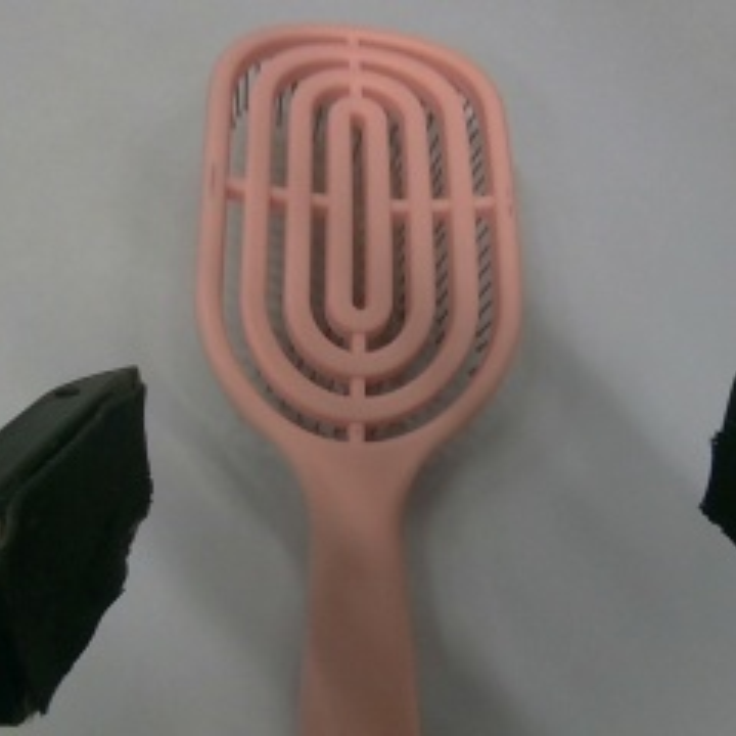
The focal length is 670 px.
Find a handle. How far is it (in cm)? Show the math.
Position in the image: (360, 700)
Edges: (312, 591), (407, 590)
Apparent size = sqrt((407 - 312)^2 + (591 - 590)^2) = 95 px
True size ≈ 2.0 cm
Distance = focal length * true size / apparent size = 670 * 2.0 / 95 = 14.1 cm
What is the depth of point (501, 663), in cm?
16.1
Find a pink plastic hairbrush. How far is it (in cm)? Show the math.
Position in the image: (360, 253)
Edges: (222, 381), (498, 381)
Apparent size = 498 - 222 = 276 px
True size ≈ 6.0 cm
Distance = focal length * true size / apparent size = 670 * 6.0 / 276 = 14.6 cm
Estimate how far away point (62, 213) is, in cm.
17.8
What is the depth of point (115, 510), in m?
0.08
